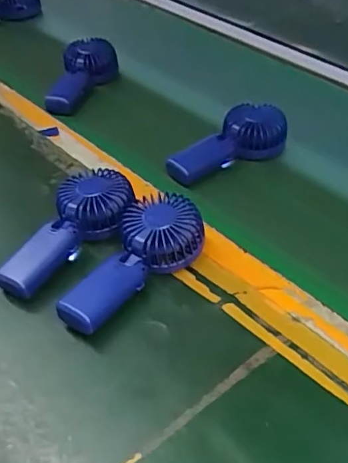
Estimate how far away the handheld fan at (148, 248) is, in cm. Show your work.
Edge pixels: (56, 309), (198, 208)
Physical size ≈ 17.7 cm
Apparent size = √((198 - 56)² + (309 - 208)²) = 174 px
Focal length ≈ 510 px
Distance from the camera = focal length · physical size / apparent size = 510 · 17.7 / 174 = 51.9 cm
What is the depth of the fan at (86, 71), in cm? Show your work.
Edge pixels: (44, 106), (114, 48)
Physical size ≈ 14.4 cm
Apparent size = √((114 - 44)² + (106 - 48)²) = 91 px
Distance from the camera = focal length · physical size / apparent size = 510 · 14.4 / 91 = 80.7 cm
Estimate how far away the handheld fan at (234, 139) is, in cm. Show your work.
Edge pixels: (165, 162), (287, 121)
Physical size ≈ 17.3 cm
Apparent size = √((287 - 165)² + (162 - 121)²) = 129 px
Distance from the camera = focal length · physical size / apparent size = 510 · 17.3 / 129 = 68.4 cm
